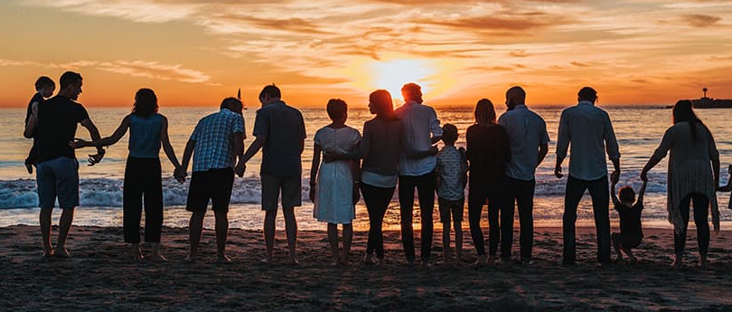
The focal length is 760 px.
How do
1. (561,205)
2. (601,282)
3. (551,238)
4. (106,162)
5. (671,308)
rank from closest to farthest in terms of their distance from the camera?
(671,308) < (601,282) < (551,238) < (561,205) < (106,162)

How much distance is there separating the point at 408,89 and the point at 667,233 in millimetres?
5618

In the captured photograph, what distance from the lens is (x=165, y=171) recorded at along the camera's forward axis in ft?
88.2

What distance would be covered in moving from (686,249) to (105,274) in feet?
22.6

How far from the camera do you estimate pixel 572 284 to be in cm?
667

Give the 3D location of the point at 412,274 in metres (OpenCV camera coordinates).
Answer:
(0.44, 1.12, 7.25)

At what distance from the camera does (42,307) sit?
562 centimetres

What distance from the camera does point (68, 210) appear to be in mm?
7675

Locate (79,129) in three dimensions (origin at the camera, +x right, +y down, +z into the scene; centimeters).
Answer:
(-1853, -169, 4964)

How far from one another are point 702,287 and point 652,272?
770mm

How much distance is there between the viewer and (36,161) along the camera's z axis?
7729mm

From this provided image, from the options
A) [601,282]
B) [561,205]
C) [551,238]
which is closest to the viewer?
[601,282]

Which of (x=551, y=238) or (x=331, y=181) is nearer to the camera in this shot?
(x=331, y=181)

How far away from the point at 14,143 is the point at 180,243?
37635mm

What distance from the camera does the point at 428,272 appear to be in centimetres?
739

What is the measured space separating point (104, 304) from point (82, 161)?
1190 inches

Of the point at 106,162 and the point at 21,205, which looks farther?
the point at 106,162

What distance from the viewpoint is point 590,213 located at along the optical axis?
14.3 meters

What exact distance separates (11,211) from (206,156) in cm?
967

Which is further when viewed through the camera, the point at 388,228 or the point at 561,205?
the point at 561,205

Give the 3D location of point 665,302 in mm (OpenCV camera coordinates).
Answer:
(2326, 1137, 5921)

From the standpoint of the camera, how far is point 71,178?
7.64 m

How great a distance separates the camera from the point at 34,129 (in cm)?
758
